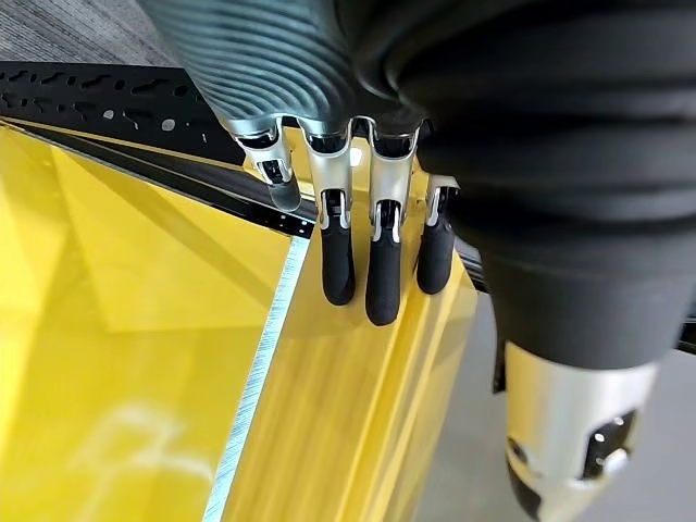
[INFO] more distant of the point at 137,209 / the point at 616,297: the point at 137,209
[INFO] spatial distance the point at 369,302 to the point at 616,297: 8.8 centimeters
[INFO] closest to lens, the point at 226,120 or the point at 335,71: the point at 335,71
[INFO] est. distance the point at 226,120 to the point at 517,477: 12.0 centimeters
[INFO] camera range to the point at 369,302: 13.1 centimeters
